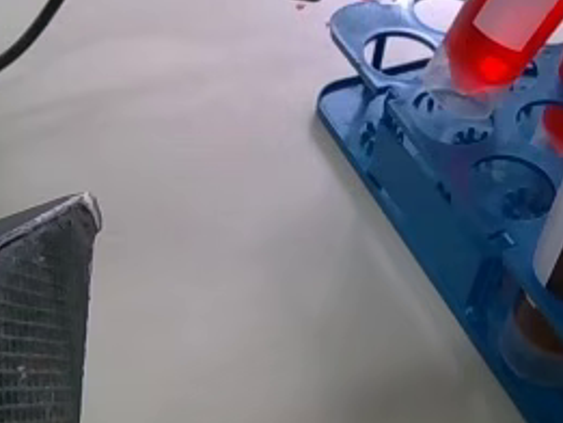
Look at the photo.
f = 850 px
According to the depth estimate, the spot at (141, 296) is 10.6 in from the camera.
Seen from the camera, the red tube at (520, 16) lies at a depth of 9.7 in.
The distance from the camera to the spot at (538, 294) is 9.0 in.
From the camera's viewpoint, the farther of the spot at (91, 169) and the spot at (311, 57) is the spot at (311, 57).
